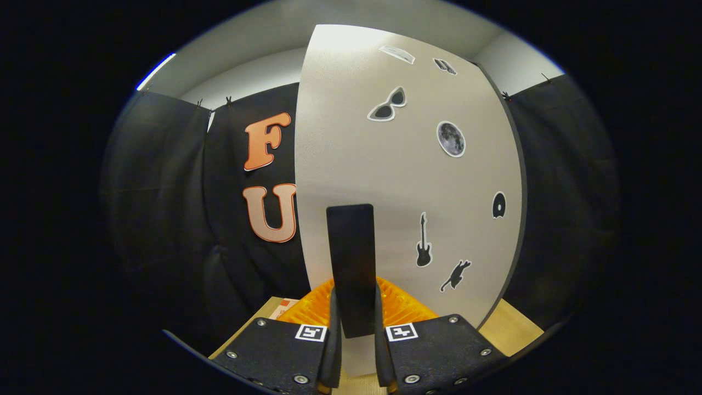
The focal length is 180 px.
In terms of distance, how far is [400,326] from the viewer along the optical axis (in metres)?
0.069

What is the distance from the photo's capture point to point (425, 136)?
0.169 meters

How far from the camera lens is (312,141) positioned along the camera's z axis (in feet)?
0.493

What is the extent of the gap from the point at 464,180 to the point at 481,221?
66 millimetres

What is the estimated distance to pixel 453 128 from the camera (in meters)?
0.174

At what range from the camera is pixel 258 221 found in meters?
0.769

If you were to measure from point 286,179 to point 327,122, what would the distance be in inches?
25.52

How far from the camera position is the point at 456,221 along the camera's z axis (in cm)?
18.5

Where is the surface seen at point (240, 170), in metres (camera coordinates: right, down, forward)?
(-0.584, -0.198, 0.754)

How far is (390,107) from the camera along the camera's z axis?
0.520 ft

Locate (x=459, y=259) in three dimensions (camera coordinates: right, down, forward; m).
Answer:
(0.129, 0.079, 0.189)

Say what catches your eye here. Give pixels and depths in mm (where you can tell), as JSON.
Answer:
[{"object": "flat black upright handle", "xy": [351, 258], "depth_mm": 129}, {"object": "white shoe cabinet door", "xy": [383, 181]}]

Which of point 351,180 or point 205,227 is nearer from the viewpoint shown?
point 351,180

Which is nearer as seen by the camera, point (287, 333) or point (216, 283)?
point (287, 333)

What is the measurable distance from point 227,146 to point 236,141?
73mm

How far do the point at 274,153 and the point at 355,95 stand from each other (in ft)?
2.312

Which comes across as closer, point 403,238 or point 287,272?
point 403,238

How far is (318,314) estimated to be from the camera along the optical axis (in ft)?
0.299
